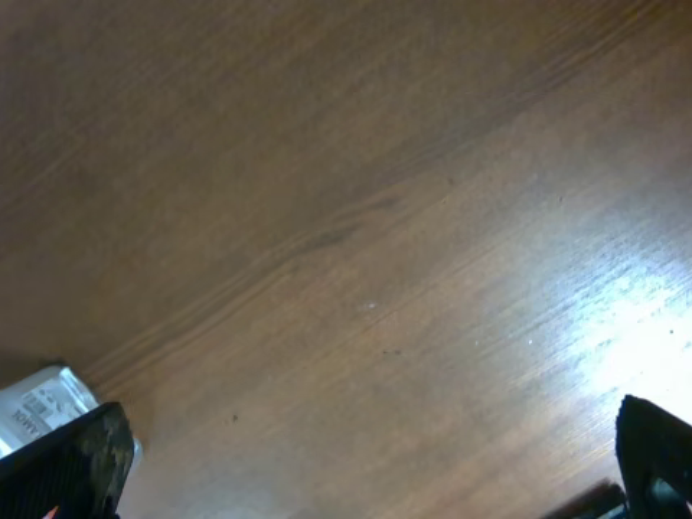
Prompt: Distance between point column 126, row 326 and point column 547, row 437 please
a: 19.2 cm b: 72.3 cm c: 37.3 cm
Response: c: 37.3 cm

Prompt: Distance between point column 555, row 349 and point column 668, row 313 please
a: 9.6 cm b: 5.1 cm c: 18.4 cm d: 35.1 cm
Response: a: 9.6 cm

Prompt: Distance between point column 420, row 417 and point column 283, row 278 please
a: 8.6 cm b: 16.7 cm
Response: b: 16.7 cm

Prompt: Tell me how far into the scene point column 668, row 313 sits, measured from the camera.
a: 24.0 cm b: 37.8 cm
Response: b: 37.8 cm

